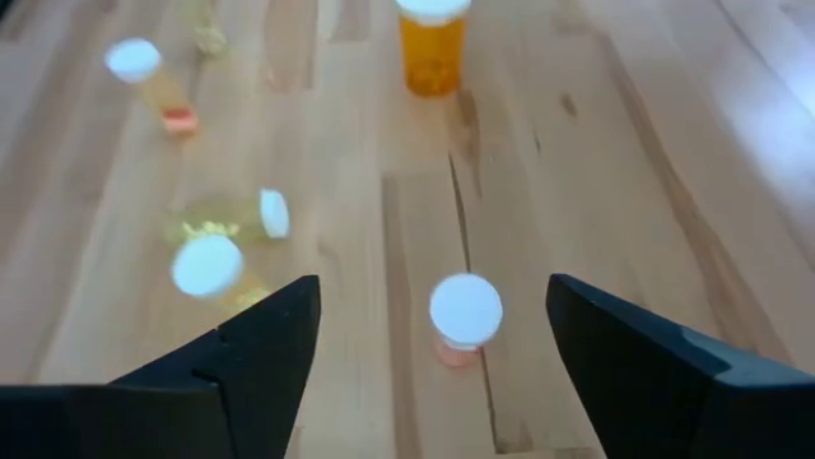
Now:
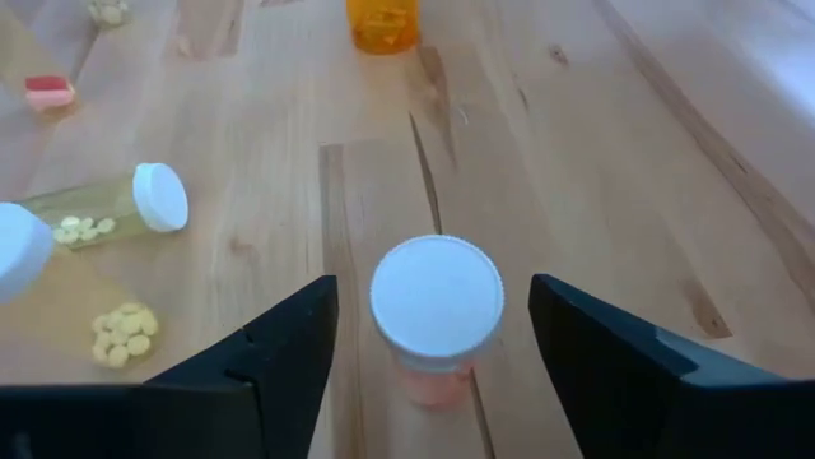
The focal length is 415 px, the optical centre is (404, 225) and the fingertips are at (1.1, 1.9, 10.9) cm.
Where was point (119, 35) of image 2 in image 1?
[220, 66]
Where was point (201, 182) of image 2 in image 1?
[295, 200]
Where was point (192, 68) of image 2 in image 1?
[281, 99]
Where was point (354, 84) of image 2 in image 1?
[406, 122]
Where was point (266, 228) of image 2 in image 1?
[343, 238]
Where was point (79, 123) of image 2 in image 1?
[201, 143]
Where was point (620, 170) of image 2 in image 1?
[603, 208]
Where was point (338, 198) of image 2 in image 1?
[394, 219]
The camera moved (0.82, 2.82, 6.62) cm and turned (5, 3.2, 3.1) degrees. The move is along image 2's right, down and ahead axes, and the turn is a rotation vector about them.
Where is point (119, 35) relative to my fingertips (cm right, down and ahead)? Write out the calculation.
Match in image 1: (220, 66)
Lens distortion: small
Corrected for the turn = (220, 66) rotated by (-5, -3.2, -3.1) degrees = (190, 113)
Shift in y = 113 − 35 = 78 px
Pixels from centre = 113 − 225 = -112 px
Depth = (focal length × move down − pixels from centre × move ahead) ÷ shift = (415 × 2.82 − (-112) × 6.62) ÷ 78 = (1170.3 − (-741.44)) ÷ 78 = 1911.74 ÷ 78 = 24.5 cm
Right of the camera ≈ -17.1 cm
Down from the camera ≈ -11.4 cm
From the fingertips = (right, down, depth) − fingertips = (-17.1, -11.4, 24.5) − (1.1, 1.9, 10.9) = (-18.2, -13.3, 13.6) cm
Between the fingers? no
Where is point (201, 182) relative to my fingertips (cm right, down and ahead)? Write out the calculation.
Match in image 1: (295, 200)
Lens distortion: small
Corrected for the turn = (295, 200) rotated by (-5, -3.2, -3.1) degrees = (270, 243)
Shift in x = 270 − 201 = 69 px
Pixels from centre = 270 − 404 = -134 px
Depth = (focal length × move right − pixels from centre × move ahead) ÷ shift = (415 × 0.82 − (-134) × 6.62) ÷ 69 = (340.3 − (-887.08)) ÷ 69 = 1227.38 ÷ 69 = 17.8 cm
Right of the camera = (x − centre x) × depth ÷ focal length = (201 − 404) × 17.8 ÷ 415 = -8.7 cm
Down from the camera = (y − centre y) × depth ÷ focal length = (182 − 225) × 17.8 ÷ 415 = -1.8 cm
From the fingertips = (right, down, depth) − fingertips = (-8.7, -1.8, 17.8) − (1.1, 1.9, 10.9) = (-9.8, -3.7, 6.9) cm
Between the fingers? no
